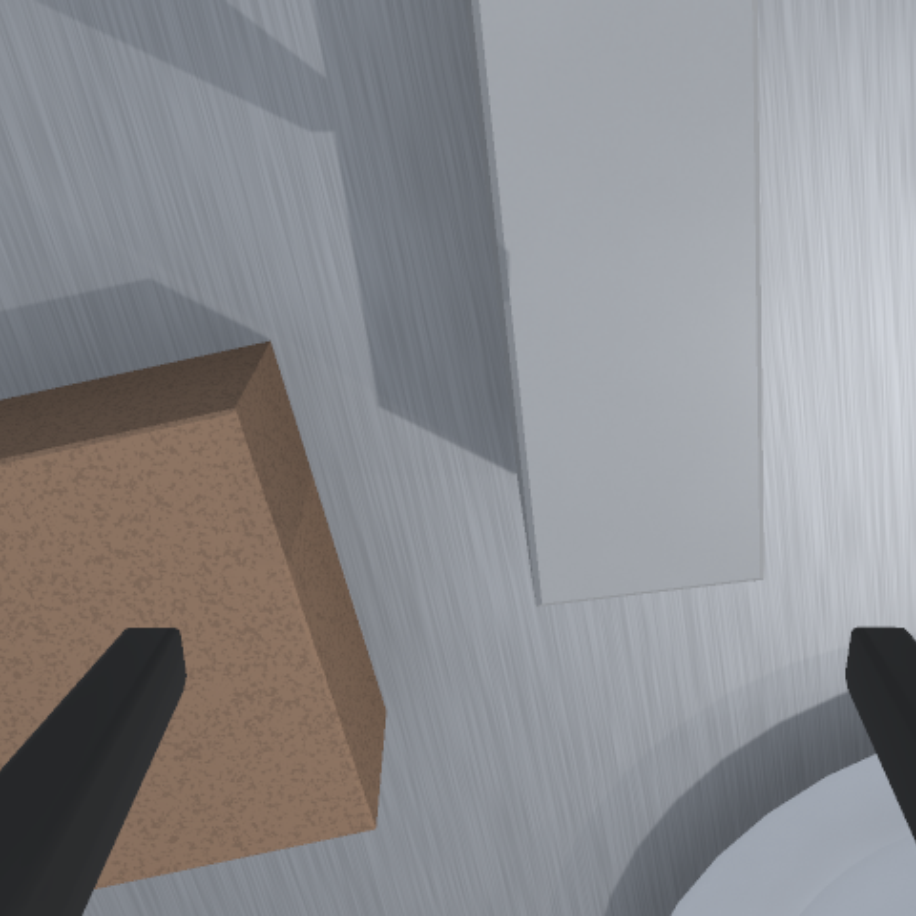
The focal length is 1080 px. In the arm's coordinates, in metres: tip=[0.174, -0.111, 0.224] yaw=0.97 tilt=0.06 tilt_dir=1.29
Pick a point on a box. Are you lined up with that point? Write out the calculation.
Box: pixel (37, 573)
Spot straight below the gripper: (482, 326)
Gap right in the image ≈ -0.089 m
Gap up in the image ≈ -0.036 m
Image right, in the arm's axes = (cos(yaw), sin(yaw)) = (cos(0.97), sin(0.97)) = (0.565, 0.825)
Image up, in the arm's axes = (-sin(yaw), cos(yaw)) = (-0.825, 0.565)
Move = gap right · image right + gap up · image up = -0.089 · (0.565, 0.825) + (-0.036) · (-0.825, 0.565) = (-0.021, -0.094) m
Target = tip + move = (0.174, -0.111) + (-0.021, -0.094) = (0.153, -0.205) m
Distance to move = √((-0.021)² + (-0.094)²) = 0.096 m
Lined up (within 0.02 m)? 0.096 ≥ 0.02, so no
